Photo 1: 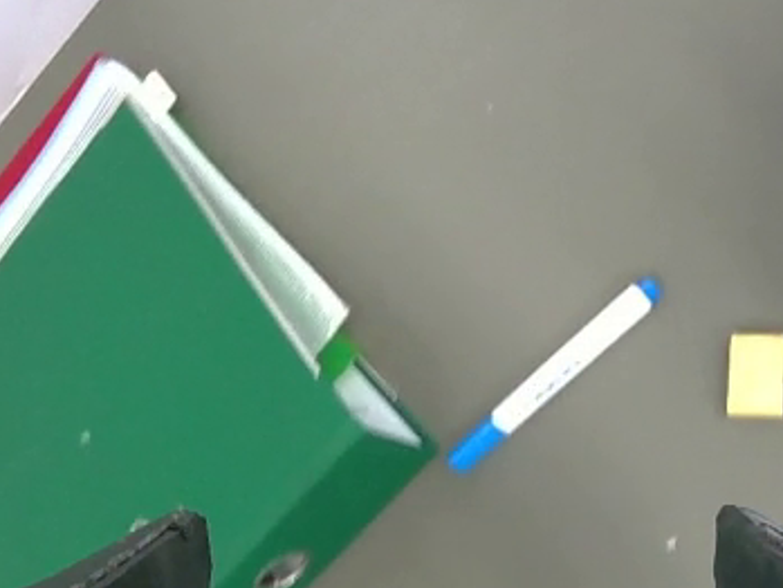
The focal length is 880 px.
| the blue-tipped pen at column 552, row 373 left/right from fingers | right 4 cm |
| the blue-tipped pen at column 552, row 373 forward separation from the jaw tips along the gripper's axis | 19 cm |
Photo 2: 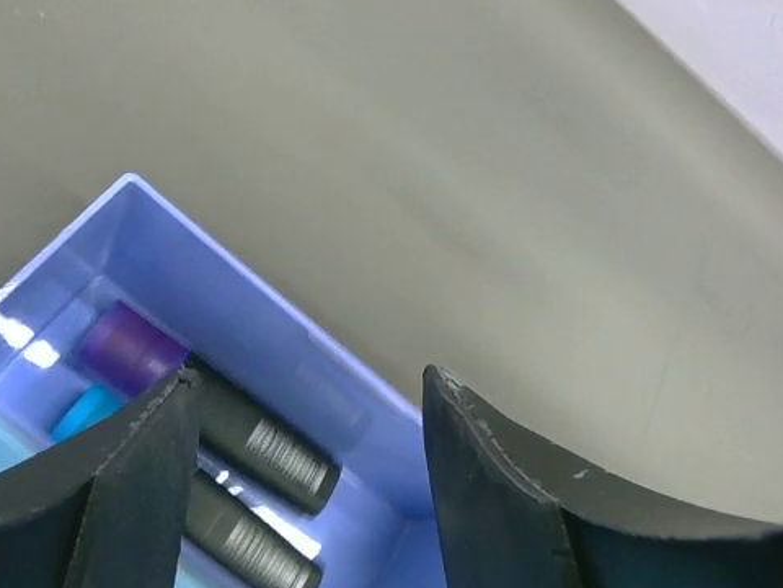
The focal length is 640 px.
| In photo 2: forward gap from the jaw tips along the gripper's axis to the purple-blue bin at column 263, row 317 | 4 cm |
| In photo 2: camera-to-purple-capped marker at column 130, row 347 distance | 22 cm |
